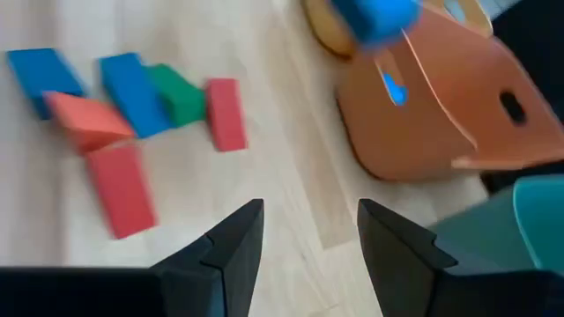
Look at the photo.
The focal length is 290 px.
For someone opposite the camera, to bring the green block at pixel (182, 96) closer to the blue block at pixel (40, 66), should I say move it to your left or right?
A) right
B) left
A
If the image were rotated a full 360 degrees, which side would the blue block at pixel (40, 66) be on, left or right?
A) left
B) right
A
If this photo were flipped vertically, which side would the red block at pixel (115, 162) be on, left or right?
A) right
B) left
B
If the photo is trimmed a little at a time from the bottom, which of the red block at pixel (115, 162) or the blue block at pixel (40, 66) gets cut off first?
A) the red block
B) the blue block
A
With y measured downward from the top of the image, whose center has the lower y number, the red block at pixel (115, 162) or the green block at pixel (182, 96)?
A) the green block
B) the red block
A
